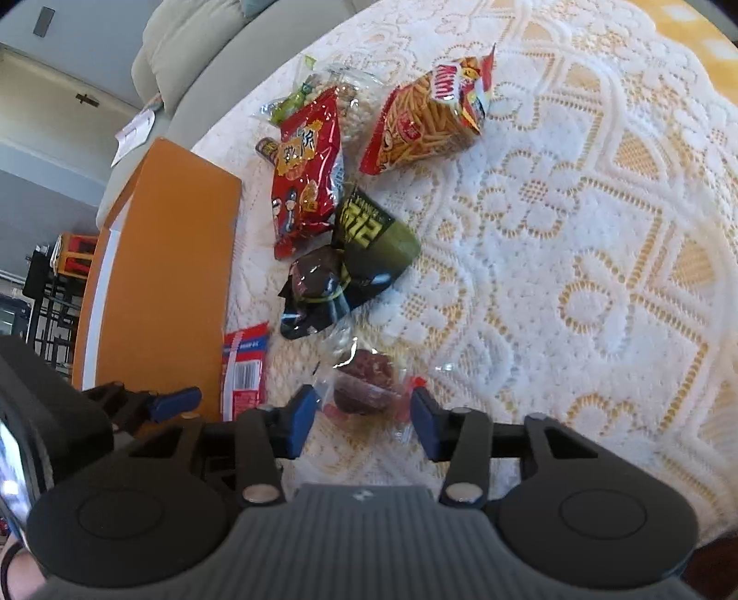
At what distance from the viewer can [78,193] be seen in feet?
5.67

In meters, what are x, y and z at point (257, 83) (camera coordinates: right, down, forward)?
(-0.182, -0.389, 0.474)

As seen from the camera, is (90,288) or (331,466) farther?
(90,288)

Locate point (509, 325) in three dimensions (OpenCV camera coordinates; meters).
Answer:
(0.071, 0.006, 0.159)

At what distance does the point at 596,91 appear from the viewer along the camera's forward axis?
14.6 cm

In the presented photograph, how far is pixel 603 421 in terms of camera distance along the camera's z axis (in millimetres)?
121

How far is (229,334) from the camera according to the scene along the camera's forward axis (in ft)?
0.97

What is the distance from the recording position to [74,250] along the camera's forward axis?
6.304ft

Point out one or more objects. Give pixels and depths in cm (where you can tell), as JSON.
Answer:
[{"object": "clear-wrapped brown snack", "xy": [366, 381]}, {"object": "red cartoon chip bag", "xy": [306, 170], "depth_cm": 22.4}, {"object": "orange box", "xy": [166, 276], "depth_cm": 26.1}, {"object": "green clear bag", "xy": [296, 100]}]

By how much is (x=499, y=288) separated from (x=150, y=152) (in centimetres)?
32.3

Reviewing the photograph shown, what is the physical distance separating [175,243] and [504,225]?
0.27 metres

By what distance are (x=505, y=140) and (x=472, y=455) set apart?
0.19m

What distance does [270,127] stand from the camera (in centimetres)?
36.0

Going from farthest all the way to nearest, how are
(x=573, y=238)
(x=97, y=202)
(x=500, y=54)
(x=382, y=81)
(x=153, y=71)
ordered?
(x=97, y=202) > (x=153, y=71) > (x=382, y=81) > (x=500, y=54) > (x=573, y=238)

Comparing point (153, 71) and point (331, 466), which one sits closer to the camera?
point (331, 466)

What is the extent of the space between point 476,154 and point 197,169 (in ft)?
0.90

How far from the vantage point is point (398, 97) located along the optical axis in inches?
7.61

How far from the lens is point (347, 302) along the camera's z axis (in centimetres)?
20.0
